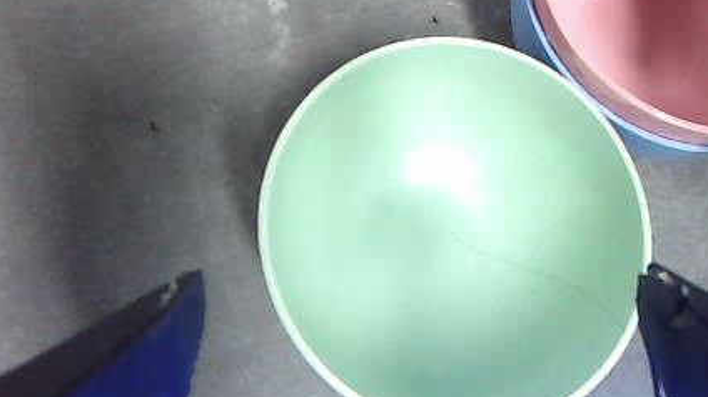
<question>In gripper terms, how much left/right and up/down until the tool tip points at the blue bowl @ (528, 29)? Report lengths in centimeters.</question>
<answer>Right: 5 cm, then up: 0 cm.</answer>
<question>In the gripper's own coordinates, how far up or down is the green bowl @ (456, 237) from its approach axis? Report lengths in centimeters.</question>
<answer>Down: 9 cm.</answer>
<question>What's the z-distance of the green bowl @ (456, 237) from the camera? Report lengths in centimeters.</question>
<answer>35 cm.</answer>
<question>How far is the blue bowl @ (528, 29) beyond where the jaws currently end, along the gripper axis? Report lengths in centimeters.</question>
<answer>22 cm.</answer>
